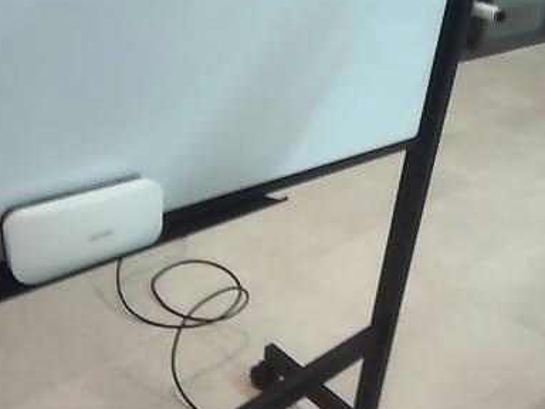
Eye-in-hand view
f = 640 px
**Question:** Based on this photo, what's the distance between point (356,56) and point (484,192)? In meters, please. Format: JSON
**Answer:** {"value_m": 1.69}

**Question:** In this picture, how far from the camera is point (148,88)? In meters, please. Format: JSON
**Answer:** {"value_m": 0.55}

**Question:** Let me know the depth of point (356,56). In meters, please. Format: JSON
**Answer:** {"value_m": 0.71}

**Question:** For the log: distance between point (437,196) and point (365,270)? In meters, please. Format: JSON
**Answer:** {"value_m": 0.58}

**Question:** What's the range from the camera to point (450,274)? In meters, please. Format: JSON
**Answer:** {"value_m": 1.78}

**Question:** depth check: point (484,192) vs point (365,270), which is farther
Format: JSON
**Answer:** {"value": "point (484,192)"}

